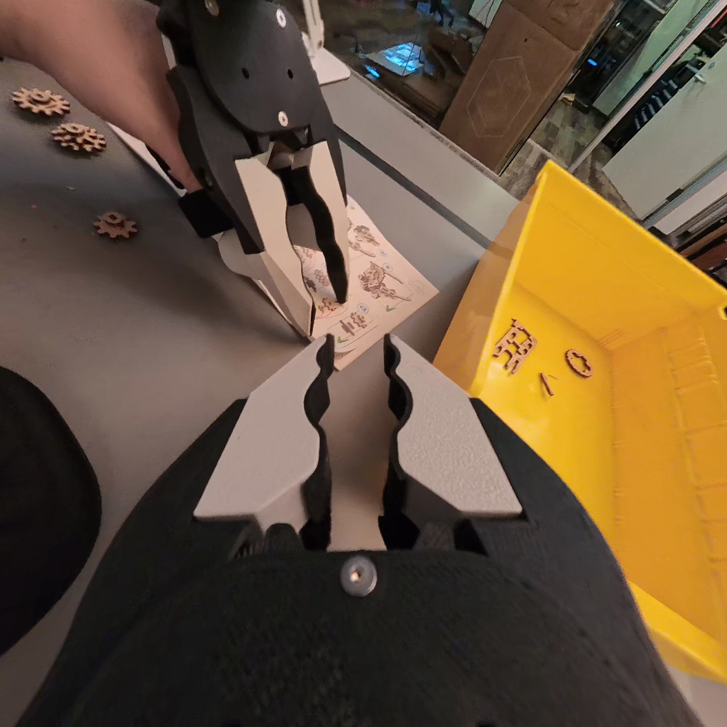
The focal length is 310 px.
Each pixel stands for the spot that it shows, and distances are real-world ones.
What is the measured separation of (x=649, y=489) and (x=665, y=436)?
48 millimetres

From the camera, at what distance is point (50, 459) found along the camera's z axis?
0.413ft

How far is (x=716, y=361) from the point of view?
0.251 meters

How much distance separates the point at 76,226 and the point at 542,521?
280mm

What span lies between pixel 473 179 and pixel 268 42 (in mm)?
381

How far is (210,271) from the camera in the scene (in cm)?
21.4

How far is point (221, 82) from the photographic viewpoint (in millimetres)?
127

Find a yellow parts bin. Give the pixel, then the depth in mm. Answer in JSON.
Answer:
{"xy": [590, 275], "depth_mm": 312}

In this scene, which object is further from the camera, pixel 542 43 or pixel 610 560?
pixel 542 43

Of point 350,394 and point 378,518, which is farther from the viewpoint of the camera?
point 350,394

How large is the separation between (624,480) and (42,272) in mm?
431

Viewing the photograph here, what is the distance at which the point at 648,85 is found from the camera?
8.074 ft

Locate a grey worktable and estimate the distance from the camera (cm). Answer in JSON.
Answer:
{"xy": [118, 314], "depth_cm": 17.7}

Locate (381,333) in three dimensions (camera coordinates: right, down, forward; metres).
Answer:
(0.015, -0.024, 0.243)

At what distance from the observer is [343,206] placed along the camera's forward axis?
0.670ft

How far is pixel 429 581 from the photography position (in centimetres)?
5.0

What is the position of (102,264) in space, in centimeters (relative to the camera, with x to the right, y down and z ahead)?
(-16.0, -6.1, 18.7)

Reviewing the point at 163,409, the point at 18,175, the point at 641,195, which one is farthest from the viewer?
the point at 641,195

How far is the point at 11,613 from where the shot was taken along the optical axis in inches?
4.13
